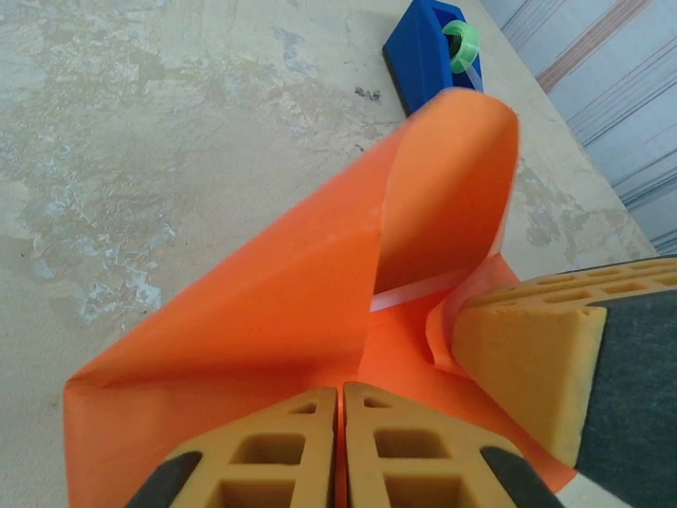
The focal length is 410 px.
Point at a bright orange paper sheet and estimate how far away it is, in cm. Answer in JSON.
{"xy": [276, 325], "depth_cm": 8.2}
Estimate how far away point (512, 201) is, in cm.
42.9
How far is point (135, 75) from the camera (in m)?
0.30
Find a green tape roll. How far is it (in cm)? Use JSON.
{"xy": [457, 29], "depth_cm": 38.1}
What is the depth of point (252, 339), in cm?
8.2
